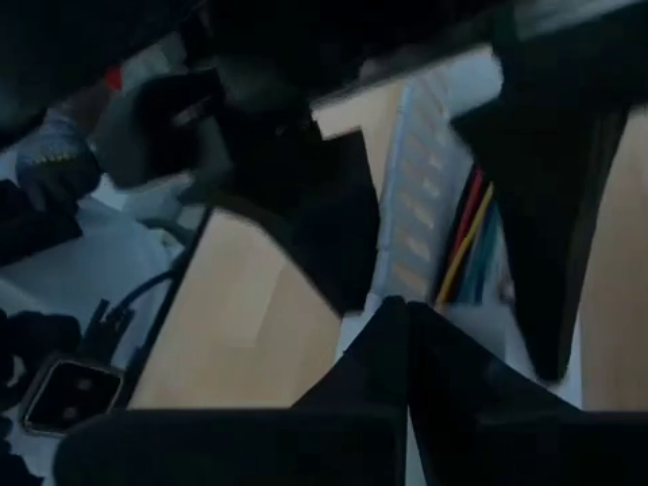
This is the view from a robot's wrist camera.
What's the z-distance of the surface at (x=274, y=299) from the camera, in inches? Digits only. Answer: 8.5
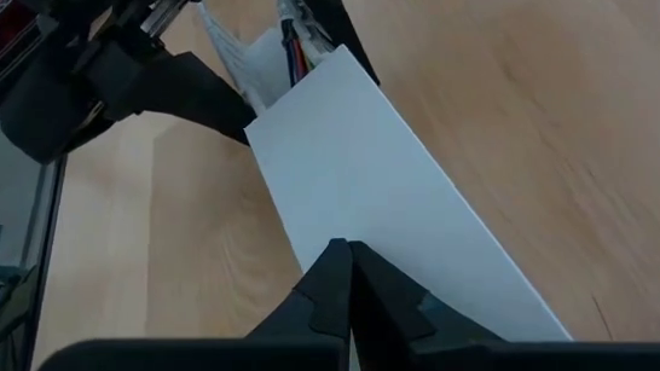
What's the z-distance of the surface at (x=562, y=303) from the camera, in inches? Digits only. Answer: 5.0
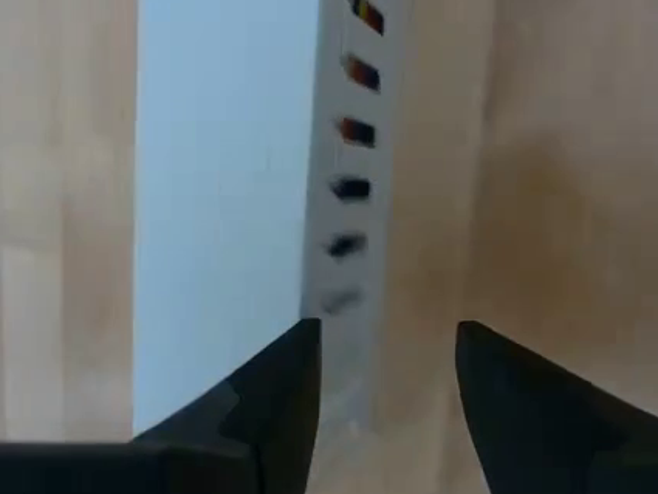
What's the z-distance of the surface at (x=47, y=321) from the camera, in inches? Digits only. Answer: 9.1
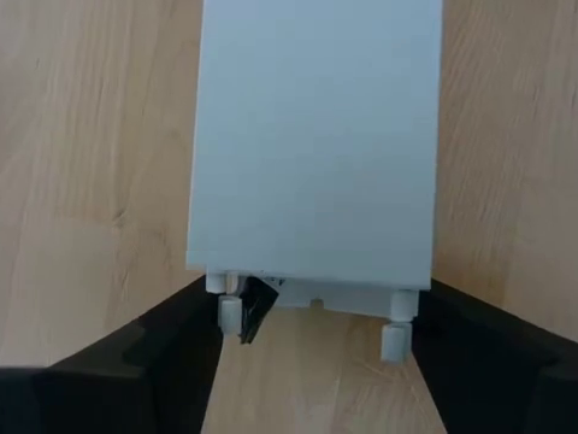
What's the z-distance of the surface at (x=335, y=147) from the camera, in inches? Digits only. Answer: 3.2
